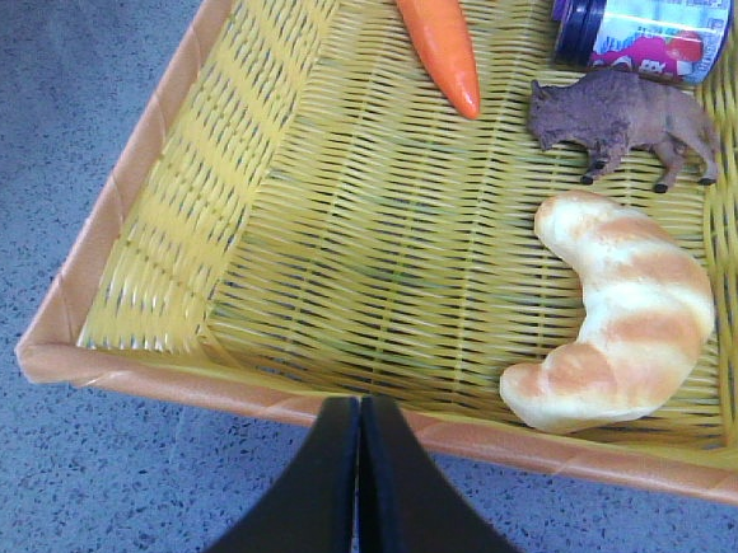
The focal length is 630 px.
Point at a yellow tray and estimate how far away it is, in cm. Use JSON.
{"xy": [158, 229], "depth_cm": 24.6}
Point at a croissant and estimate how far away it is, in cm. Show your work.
Location: (622, 310)
Endpoints: (591, 427), (637, 212)
Size in pixels = √((637 - 591)² + (427 - 212)²) = 220 px
Physical size ≈ 9.3 cm
Distance from the camera = focal length × physical size / size in pixels = 630 × 9.3 / 220 = 26.6 cm
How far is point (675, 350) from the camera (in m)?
0.237
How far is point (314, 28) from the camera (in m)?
0.352
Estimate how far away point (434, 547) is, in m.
0.068
